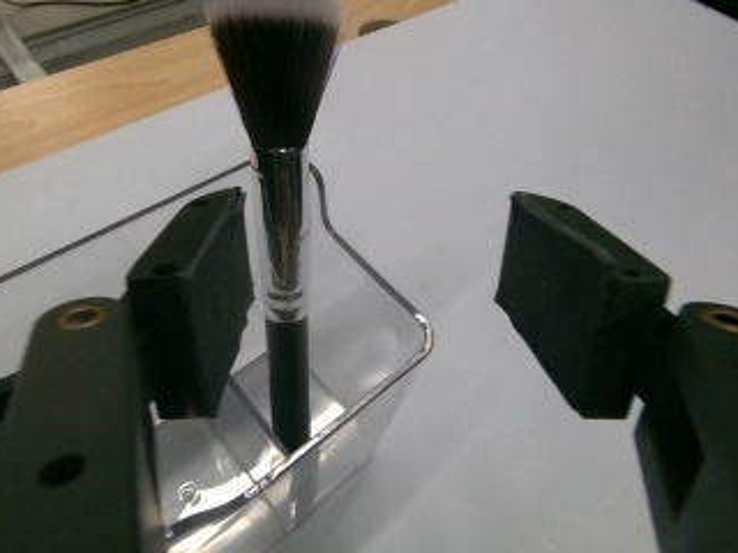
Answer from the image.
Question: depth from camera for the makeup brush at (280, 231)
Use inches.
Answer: Roughly 4.2 inches.

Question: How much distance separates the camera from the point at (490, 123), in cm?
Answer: Estimated at 31.7 centimeters.

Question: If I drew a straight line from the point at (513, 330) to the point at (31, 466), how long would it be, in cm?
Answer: It's about 20.3 centimeters.

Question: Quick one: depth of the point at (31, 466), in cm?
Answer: Looks like 5.0 centimeters.

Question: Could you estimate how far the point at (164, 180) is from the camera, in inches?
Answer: Somewhere near 9.9 inches.

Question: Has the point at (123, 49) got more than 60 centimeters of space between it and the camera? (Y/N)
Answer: Y

